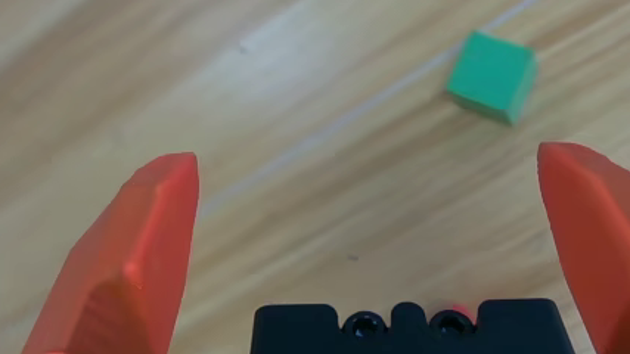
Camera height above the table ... 0.380 metres.
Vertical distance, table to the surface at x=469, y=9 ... 0.000 metres.
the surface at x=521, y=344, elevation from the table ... 0.297 metres.
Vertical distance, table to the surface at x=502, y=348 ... 0.298 metres.
